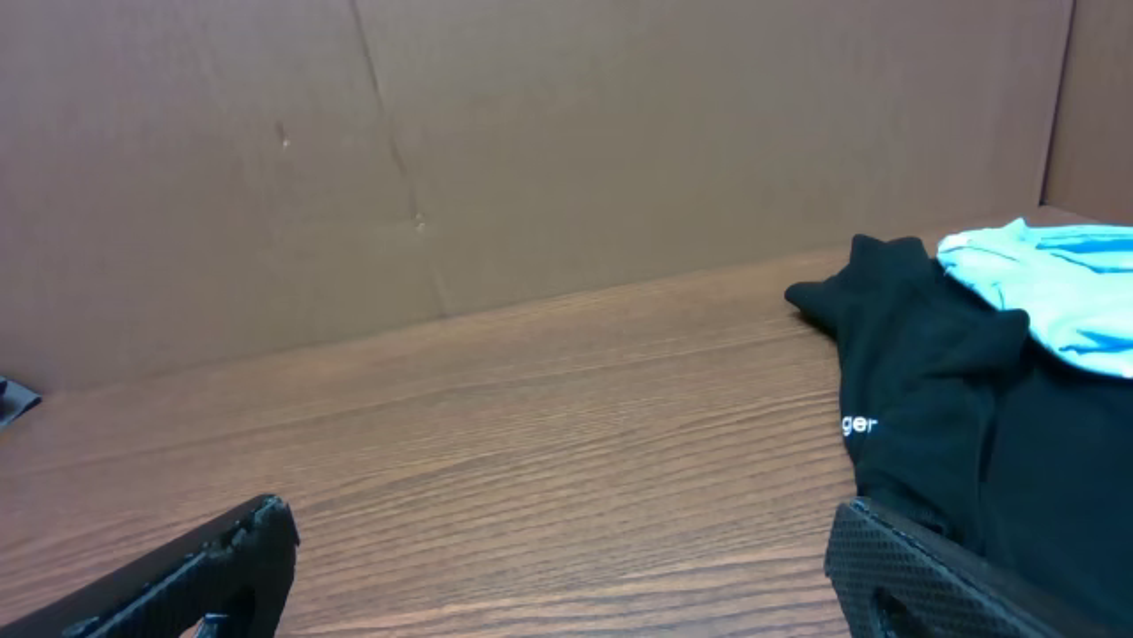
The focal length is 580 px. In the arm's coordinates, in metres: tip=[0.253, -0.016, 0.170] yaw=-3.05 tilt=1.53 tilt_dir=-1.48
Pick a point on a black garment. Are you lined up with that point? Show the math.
Black garment: at (988, 433)
Going straight down, the gripper lands: below the picture
Error right in the picture ≈ 0.211 m
Error up in the picture ≈ 0.184 m
Picture right, in the arm's axes = (cos(yaw), sin(yaw)) = (cos(-3.05), sin(-3.05)) = (-0.996, -0.091)
Picture up, in the arm's axes = (-sin(yaw), cos(yaw)) = (0.091, -0.996)
Move = error right × picture right + error up × picture up = 0.211 × (-0.996, -0.091) + 0.184 × (0.091, -0.996) = (-0.193, -0.202) m
New position = tip + move = (0.253, -0.016) + (-0.193, -0.202) = (0.060, -0.218) m
Distance to move = √((-0.193)² + (-0.202)²) = 0.279 m
Lined up (within 0.02 m)? 0.279 ≥ 0.02, so no
